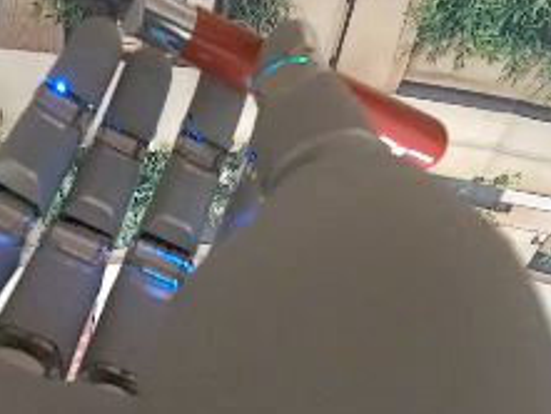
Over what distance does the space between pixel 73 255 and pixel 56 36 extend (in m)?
0.396

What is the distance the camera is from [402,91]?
639mm

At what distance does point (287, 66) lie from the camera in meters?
0.122

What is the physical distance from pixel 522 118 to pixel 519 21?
0.339 ft

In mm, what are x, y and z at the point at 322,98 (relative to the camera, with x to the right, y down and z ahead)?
(8, -18, 106)

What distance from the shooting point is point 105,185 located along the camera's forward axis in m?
0.134

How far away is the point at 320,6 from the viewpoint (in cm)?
56.7

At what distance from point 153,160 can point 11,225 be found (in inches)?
17.31

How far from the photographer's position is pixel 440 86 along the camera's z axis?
0.646 metres

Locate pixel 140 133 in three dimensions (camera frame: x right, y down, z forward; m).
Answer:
(-0.036, -0.018, 0.145)

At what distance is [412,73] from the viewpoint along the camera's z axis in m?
0.632

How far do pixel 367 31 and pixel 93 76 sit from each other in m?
0.497

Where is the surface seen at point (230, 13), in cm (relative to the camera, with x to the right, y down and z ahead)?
(-4.5, -16.3, 52.3)

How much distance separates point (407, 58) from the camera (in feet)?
2.047

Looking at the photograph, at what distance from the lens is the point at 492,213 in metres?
0.734

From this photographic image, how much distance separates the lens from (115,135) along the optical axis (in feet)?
0.463

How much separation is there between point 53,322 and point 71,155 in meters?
0.040
